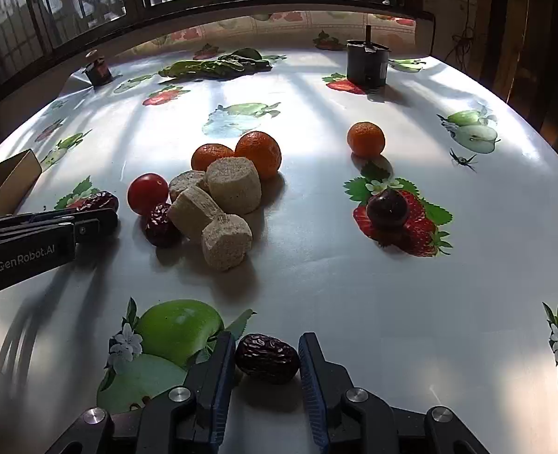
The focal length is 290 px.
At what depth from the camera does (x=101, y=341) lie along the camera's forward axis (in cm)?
12.9

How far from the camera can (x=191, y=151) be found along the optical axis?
249mm

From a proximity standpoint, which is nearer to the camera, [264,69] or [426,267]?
[426,267]

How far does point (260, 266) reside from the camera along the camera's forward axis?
159 millimetres

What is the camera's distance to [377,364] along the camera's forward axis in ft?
0.384

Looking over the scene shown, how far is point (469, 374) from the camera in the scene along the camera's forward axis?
0.347 ft

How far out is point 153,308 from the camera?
14.3cm

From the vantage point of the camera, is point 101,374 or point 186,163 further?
point 186,163

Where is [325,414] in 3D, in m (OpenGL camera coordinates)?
(0.014, -0.052, -0.067)

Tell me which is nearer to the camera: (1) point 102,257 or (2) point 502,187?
(1) point 102,257

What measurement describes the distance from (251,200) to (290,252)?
42 millimetres

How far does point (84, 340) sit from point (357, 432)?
153mm

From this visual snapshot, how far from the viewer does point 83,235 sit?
14.5 centimetres

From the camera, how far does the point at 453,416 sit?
0.191ft

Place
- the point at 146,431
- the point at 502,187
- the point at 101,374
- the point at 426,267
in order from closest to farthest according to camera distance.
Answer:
1. the point at 146,431
2. the point at 101,374
3. the point at 426,267
4. the point at 502,187

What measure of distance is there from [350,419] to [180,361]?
0.090 metres

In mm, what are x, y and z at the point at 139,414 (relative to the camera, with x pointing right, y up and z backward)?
(-40, -53, -62)

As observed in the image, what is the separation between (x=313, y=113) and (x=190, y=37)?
1.673ft

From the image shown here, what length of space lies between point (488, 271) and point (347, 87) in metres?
0.297

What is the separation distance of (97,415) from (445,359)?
0.148 meters

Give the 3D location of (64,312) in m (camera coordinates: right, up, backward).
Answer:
(-0.140, -0.051, -0.141)

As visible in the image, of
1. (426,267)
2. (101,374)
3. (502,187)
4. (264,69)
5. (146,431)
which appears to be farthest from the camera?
(264,69)

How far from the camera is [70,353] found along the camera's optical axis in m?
0.122
